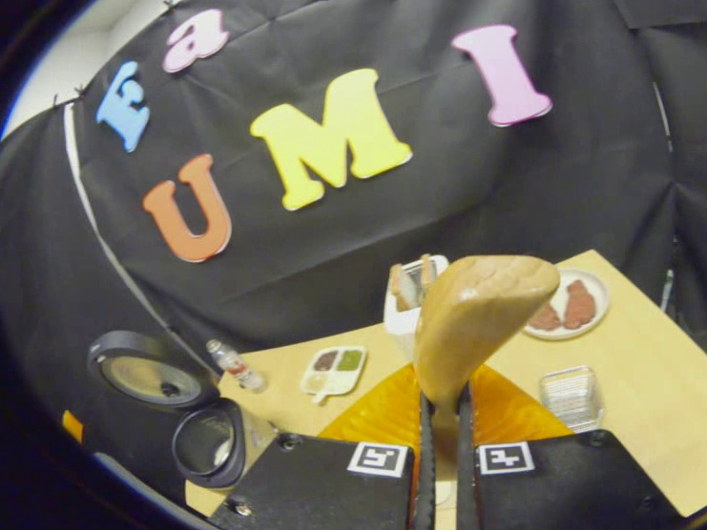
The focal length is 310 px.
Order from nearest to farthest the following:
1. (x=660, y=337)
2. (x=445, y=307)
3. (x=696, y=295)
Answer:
(x=445, y=307) → (x=660, y=337) → (x=696, y=295)

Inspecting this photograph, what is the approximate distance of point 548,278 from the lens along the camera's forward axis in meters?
0.069

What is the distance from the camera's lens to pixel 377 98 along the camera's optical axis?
2.160ft

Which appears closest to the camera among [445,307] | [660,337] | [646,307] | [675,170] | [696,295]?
[445,307]

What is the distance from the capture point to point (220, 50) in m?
0.624

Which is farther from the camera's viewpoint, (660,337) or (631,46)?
(631,46)

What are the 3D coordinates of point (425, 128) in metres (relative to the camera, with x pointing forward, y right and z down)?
(0.665, 0.158, -0.377)

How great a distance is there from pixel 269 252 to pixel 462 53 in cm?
78.9

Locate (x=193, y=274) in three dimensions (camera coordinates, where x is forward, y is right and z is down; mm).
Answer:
(901, -528, 44)

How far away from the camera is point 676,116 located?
1.261 ft

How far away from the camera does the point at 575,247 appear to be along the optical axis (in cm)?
71.2

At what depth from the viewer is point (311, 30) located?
589mm

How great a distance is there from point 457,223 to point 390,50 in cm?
55.3

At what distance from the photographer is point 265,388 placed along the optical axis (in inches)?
29.46

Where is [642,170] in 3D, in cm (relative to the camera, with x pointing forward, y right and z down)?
(55.2, 81.6, -30.7)

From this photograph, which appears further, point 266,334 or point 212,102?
point 266,334

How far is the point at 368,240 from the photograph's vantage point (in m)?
0.804

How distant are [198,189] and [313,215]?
0.367m

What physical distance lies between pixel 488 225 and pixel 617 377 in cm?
54.1

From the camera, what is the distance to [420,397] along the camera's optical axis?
0.108m

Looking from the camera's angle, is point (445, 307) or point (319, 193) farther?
point (319, 193)

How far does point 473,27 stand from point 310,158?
587mm

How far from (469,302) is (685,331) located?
1.406 m
